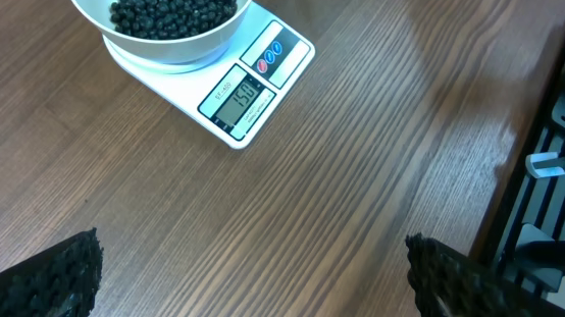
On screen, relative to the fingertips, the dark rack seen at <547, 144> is higher.
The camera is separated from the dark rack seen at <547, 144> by 37.2 centimetres.
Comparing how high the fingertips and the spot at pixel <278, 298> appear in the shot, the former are higher.
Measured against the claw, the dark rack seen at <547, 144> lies right.
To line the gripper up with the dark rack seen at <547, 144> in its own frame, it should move 32.4 centimetres to the right and 10.1 centimetres down.
